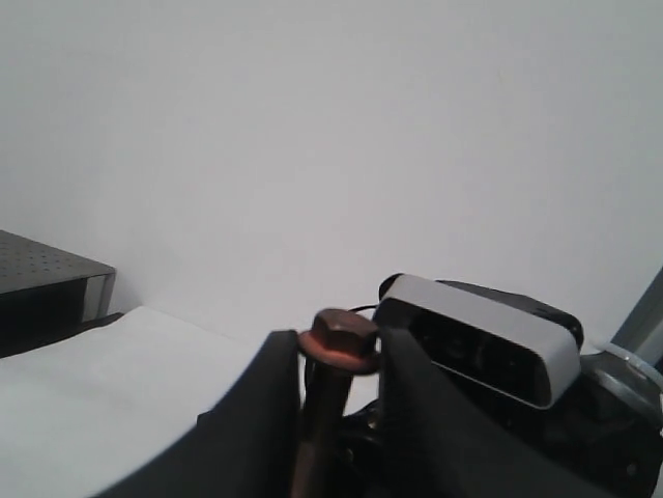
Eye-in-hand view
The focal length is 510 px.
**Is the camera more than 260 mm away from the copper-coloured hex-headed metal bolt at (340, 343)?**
no

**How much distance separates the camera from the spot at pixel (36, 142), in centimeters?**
83.4

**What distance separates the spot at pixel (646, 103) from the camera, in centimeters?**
66.3

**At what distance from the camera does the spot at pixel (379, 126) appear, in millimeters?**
729

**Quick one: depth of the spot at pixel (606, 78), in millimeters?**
670

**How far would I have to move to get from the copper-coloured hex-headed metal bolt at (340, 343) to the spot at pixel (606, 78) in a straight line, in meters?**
0.695

